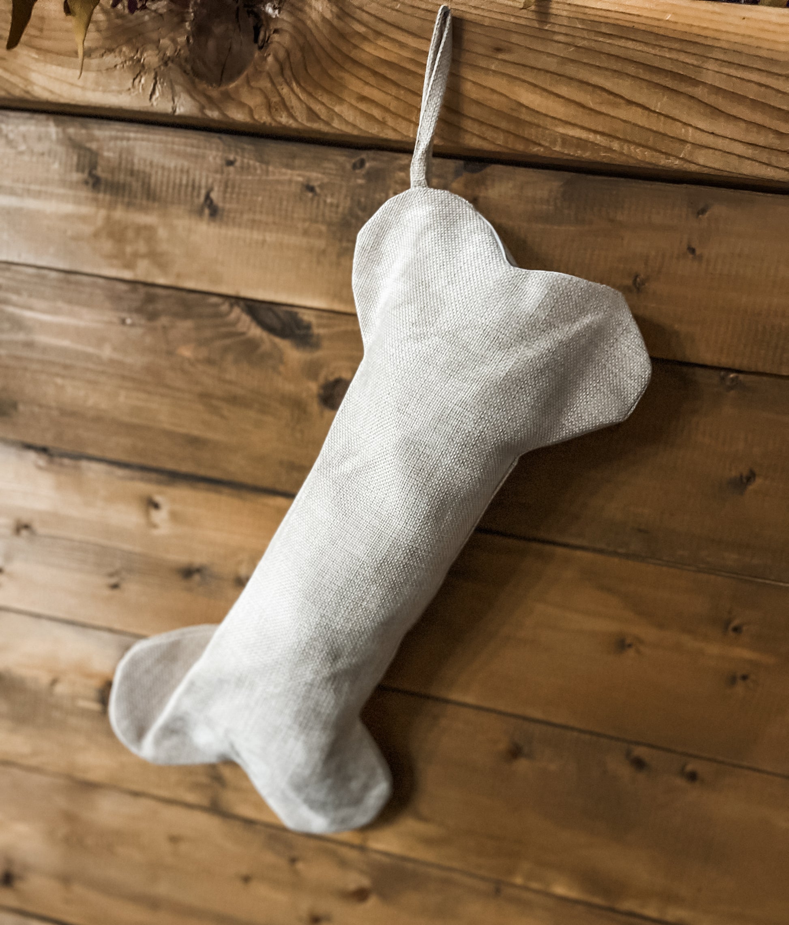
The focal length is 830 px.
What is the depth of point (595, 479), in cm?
54.9
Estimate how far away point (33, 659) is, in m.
0.639
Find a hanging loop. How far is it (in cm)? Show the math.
Pixel: (432, 95)
Endpoints: (417, 185), (447, 7)
Size in the image = sqrt((447 - 417)^2 + (185 - 7)^2) = 181 px
Actual size: about 10.9 cm
Depth = focal length * actual size / size in the image = 830 * 10.9 / 181 = 50.0 cm
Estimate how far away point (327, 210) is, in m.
0.555
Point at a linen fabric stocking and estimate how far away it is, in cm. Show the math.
Pixel: (387, 495)
Endpoints: (237, 761), (448, 12)
Size in the image = sqrt((448 - 237)^2 + (761 - 12)^2) = 778 px
Actual size: about 46.2 cm
Depth = focal length * actual size / size in the image = 830 * 46.2 / 778 = 49.3 cm
